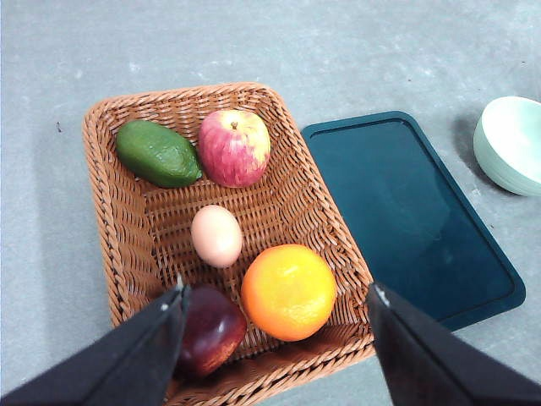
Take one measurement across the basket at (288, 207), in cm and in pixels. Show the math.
Actual size ≈ 19.8 cm
Edge pixels: (104, 262), (345, 225)
Apparent size = √((345 - 104)² + (262 - 225)²) = 244 px
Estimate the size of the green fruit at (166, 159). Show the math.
Actual size ≈ 8.4 cm
Edge pixels: (117, 134), (200, 176)
Apparent size = √((200 - 117)² + (176 - 134)²) = 93 px
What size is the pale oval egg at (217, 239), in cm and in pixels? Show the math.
Actual size ≈ 5.9 cm
Edge pixels: (206, 205), (227, 266)
Apparent size = √((227 - 206)² + (266 - 205)²) = 65 px
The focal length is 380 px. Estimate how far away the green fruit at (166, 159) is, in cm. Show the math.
Depth = focal length · actual size / apparent size = 380 · 8.4 / 93 = 34.3 cm
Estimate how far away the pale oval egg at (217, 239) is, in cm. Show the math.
Depth = focal length · actual size / apparent size = 380 · 5.9 / 65 = 34.5 cm
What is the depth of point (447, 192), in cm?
45.7
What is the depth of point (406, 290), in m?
0.38
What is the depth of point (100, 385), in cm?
7.4
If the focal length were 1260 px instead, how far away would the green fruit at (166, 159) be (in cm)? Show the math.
Depth = focal length · actual size / apparent size = 1260 · 8.4 / 93 = 113.8 cm
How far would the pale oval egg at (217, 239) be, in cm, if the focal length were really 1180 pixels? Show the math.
Depth = focal length · actual size / apparent size = 1180 · 5.9 / 65 = 107.1 cm
